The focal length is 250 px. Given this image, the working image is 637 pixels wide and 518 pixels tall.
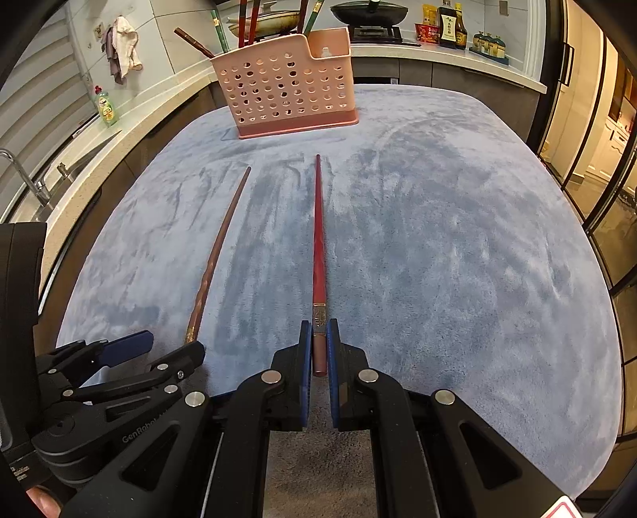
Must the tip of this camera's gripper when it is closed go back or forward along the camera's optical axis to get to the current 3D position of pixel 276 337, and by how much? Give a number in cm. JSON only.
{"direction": "forward", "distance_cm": 3.1}

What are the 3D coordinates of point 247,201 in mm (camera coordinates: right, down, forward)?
(-76, -68, 242)

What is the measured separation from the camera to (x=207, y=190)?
0.270m

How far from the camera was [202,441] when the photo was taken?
0.166 ft

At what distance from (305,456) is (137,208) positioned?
0.378m

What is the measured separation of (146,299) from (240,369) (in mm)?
129

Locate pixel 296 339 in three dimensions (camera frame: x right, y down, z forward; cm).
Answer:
(-1.6, 4.7, 15.6)

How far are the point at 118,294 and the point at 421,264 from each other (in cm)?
30.3

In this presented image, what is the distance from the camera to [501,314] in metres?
0.138

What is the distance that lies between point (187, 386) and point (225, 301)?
7.4cm

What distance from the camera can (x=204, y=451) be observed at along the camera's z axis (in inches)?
1.98

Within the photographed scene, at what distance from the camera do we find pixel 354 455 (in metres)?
0.110

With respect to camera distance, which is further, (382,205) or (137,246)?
(137,246)

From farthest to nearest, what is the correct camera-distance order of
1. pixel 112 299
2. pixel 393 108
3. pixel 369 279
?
pixel 393 108 → pixel 112 299 → pixel 369 279

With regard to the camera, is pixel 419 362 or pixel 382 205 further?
pixel 382 205

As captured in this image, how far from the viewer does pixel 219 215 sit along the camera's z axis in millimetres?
238

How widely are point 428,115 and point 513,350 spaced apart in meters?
0.347

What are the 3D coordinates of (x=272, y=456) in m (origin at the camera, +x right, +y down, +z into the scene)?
(-0.029, 0.114, 0.115)

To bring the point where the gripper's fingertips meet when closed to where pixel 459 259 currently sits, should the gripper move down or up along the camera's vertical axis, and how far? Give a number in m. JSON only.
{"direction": "up", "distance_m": 0.043}

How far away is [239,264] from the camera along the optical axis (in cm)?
19.9

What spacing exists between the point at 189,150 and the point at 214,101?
599 mm

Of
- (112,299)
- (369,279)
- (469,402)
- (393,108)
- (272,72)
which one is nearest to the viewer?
(469,402)

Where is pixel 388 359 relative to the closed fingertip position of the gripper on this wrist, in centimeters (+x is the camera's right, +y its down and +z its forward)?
(4.1, 1.9, 1.1)

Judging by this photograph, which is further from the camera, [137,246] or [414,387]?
[137,246]

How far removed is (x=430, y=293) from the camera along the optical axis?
15.8 centimetres

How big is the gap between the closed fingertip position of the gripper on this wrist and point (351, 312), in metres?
0.038

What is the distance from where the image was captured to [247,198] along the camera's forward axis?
0.805ft
